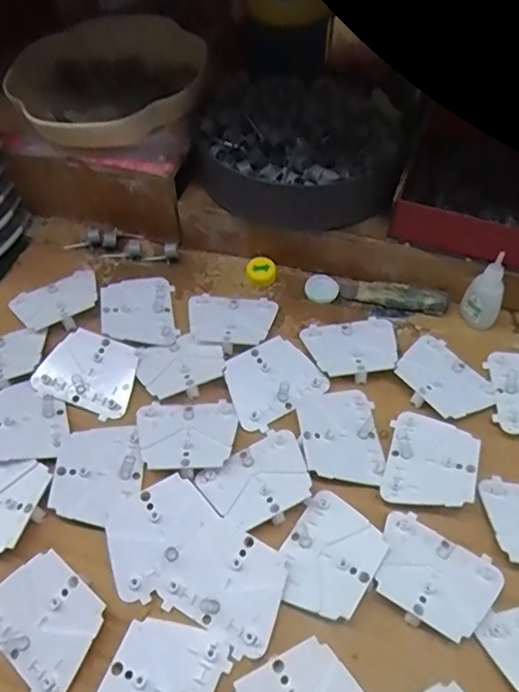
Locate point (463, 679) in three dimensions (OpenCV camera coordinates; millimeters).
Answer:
(127, 207, 337)

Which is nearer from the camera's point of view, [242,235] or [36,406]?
[36,406]

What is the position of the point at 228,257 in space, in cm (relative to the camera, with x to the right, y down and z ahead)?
(-3.3, -9.3, 56.9)

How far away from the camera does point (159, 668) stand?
33.7cm

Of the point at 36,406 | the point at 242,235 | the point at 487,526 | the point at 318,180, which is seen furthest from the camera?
the point at 242,235

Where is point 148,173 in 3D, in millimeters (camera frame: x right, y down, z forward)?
(-107, -167, 523)

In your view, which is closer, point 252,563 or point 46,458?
point 252,563

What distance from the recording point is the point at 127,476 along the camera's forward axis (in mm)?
416

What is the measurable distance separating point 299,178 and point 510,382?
0.838 feet

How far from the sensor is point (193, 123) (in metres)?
0.526

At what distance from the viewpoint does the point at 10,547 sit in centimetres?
37.4

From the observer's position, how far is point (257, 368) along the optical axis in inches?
18.29

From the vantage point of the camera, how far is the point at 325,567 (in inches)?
14.60

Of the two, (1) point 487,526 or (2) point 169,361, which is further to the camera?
(2) point 169,361

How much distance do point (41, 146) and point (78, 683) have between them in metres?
0.483

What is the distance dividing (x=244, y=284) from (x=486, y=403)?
0.822 ft

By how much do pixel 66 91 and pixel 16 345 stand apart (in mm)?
271

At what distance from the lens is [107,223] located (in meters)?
0.594

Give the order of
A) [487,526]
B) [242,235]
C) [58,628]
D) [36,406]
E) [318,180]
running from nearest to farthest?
[58,628]
[487,526]
[36,406]
[318,180]
[242,235]

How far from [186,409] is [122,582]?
5.51 inches

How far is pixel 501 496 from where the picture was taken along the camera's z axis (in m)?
0.402

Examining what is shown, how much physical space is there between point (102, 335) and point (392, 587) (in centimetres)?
30.9

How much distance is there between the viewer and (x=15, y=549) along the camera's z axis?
0.383 meters
